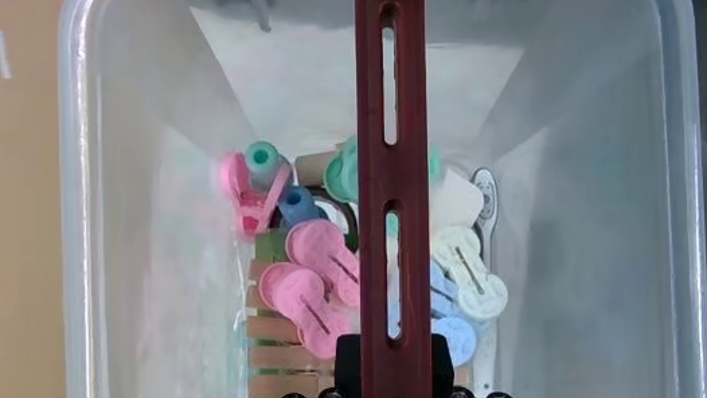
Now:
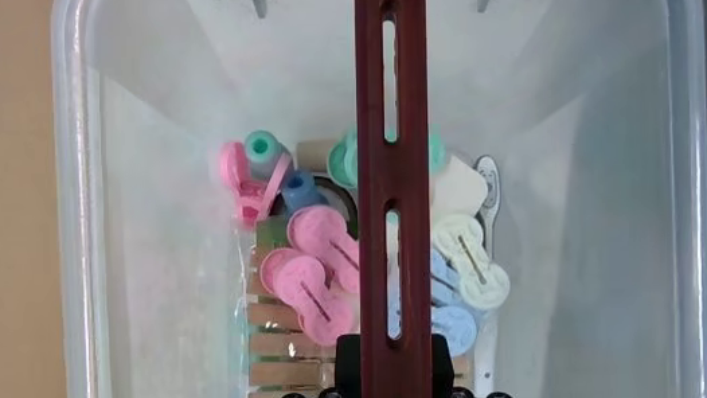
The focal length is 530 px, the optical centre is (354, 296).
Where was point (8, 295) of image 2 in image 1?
[47, 338]
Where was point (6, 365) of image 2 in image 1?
out of view
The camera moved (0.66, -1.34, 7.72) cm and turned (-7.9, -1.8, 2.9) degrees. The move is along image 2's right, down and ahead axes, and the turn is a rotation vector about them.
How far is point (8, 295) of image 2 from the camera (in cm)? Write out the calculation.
Match in image 1: (47, 338)
Lens distortion: small
Without the rotation = (47, 338) rotated by (7.9, 1.8, -2.9) degrees = (70, 279)
Disparity in x = 70 − 8 = 62 px
Pixels from centre = 70 − 354 = -284 px
Depth = (focal length × move right − pixels from centre × move ahead) / disparity = (530 × 0.66 − (-284) × 7.72) / 62 = (349.8 − (-2192.48)) / 62 = 2542.28 / 62 = 41.0 cm
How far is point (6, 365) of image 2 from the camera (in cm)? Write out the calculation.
Match in image 1: out of view, so can't triangulate
Depth by eye ≈ 41.6 cm
